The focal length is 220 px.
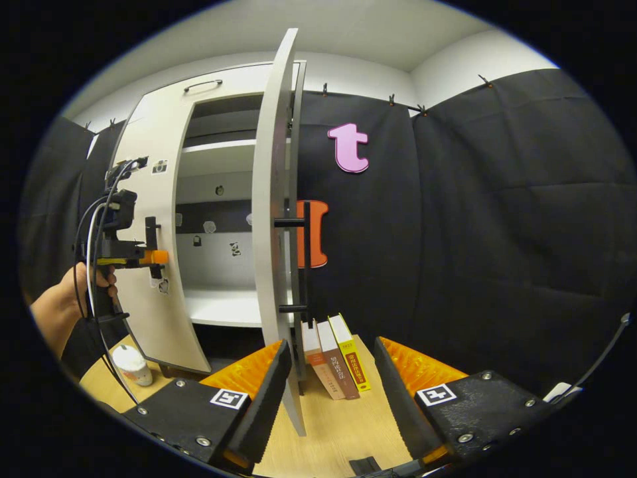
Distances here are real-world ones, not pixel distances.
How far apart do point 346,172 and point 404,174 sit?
27.7 cm

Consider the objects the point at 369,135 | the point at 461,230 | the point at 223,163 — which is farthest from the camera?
the point at 369,135

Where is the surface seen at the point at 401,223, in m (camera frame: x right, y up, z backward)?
(0.369, 0.081, -0.900)

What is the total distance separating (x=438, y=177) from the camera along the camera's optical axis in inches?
32.72

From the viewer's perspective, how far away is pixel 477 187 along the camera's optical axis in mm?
629

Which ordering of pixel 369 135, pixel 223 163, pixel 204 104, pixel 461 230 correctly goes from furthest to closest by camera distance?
1. pixel 369 135
2. pixel 461 230
3. pixel 223 163
4. pixel 204 104

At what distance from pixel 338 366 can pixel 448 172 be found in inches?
36.64

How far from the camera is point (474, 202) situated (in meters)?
0.649

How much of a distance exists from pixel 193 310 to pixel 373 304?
0.758 meters

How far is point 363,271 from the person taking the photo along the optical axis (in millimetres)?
912

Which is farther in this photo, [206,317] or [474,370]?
[474,370]

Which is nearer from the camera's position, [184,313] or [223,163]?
[184,313]

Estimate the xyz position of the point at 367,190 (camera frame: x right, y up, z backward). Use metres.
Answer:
(0.211, 0.239, -0.890)

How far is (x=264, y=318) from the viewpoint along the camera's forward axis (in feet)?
0.583

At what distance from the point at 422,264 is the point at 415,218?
0.254 meters

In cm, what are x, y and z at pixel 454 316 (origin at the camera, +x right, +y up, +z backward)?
(58.0, -37.4, -71.8)

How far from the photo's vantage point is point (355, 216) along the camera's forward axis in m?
0.897

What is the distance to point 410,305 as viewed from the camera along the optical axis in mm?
921

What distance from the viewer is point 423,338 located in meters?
0.881

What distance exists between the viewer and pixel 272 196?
0.181 meters

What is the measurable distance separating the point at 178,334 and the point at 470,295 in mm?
986

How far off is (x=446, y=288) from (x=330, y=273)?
1.740 ft

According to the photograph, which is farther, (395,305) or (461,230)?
(395,305)
